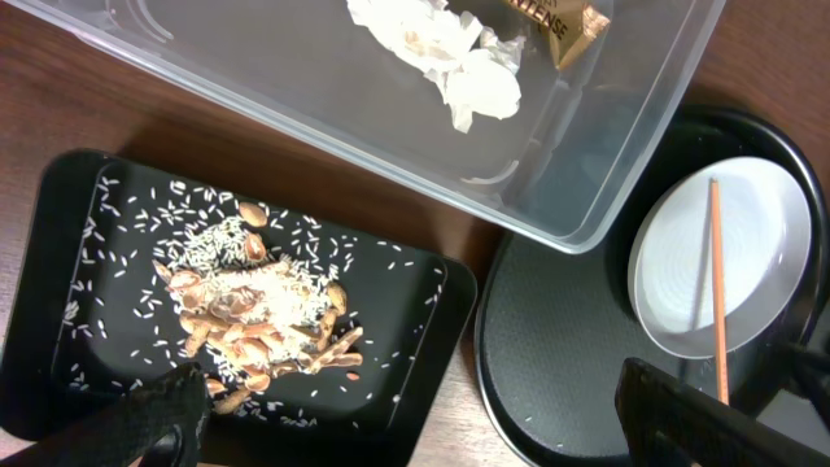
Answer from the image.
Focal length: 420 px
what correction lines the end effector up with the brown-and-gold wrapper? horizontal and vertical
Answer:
For the TCP to aim directly at the brown-and-gold wrapper, the required in-plane correction is 10.5 centimeters right and 7.7 centimeters up.
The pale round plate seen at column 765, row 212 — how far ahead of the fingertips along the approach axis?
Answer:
The forward distance from the fingertips along the approach axis to the pale round plate is 28.7 centimeters.
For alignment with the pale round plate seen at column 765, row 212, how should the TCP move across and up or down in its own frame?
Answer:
In the gripper frame, pointing the fingers straight at the pale round plate seen at column 765, row 212 calls for a shift of 32.5 centimeters right and 7.9 centimeters down.
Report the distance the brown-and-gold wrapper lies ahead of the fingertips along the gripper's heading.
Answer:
Along where the gripper points, the separation between its tips and the brown-and-gold wrapper is 24.4 centimeters.
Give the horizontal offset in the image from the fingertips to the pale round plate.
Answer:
Measured left/right from the fingertips, the pale round plate sits 32.5 centimeters right.
